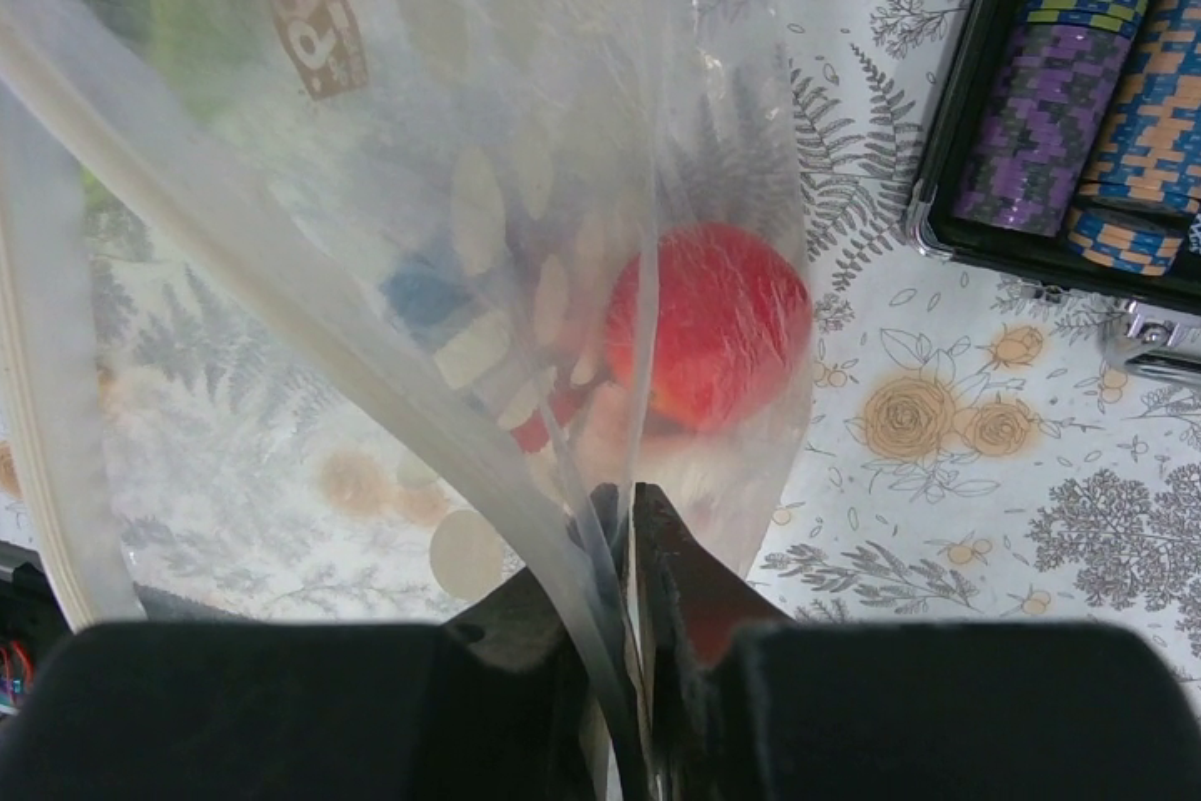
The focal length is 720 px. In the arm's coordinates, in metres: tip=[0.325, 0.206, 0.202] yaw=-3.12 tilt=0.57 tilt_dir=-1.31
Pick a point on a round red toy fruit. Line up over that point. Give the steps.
Round red toy fruit: pixel (734, 299)
Going straight down, the gripper lands at: (685, 343)
Gap right in the picture: about 0.018 m
Gap up in the picture: about 0.016 m
Picture right, in the arm's axes = (cos(yaw), sin(yaw)) = (cos(-3.12), sin(-3.12)) = (-1.000, -0.022)
Picture up, in the arm's axes = (-sin(yaw), cos(yaw)) = (0.022, -1.000)
Move = gap right * picture right + gap up * picture up = 0.018 * (-1.000, -0.022) + 0.016 * (0.022, -1.000) = (-0.018, -0.016) m
Target = tip + move = (0.325, 0.206) + (-0.018, -0.016) = (0.307, 0.190) m
Length of the move = sqrt((-0.018)^2 + (-0.016)^2) = 0.024 m
Already lined up (within 0.02 m)? 0.024 >= 0.02, so no
